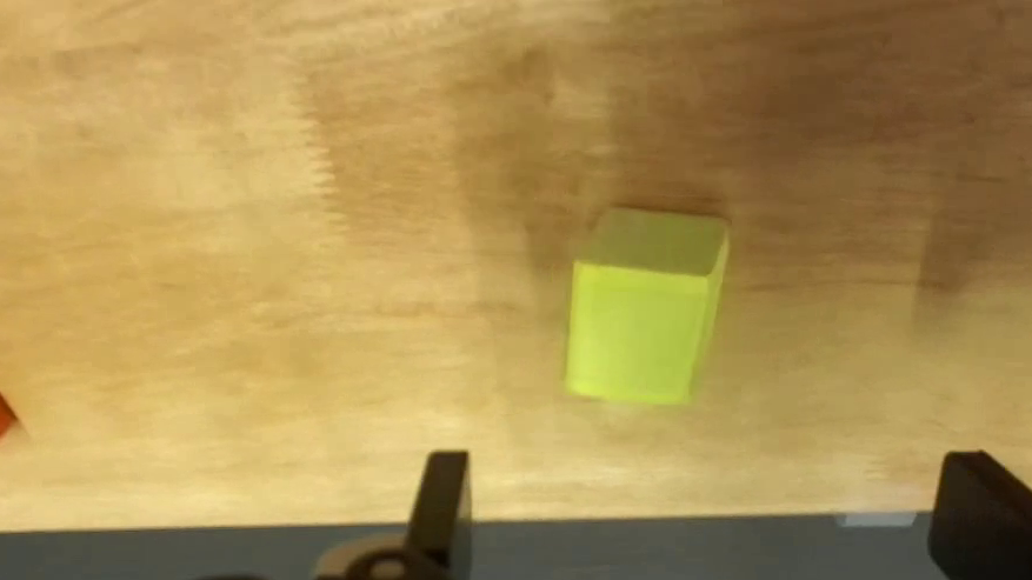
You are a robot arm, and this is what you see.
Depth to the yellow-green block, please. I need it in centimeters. 17.5cm
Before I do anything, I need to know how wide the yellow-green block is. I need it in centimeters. 3.0cm
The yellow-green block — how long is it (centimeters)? 4.4cm
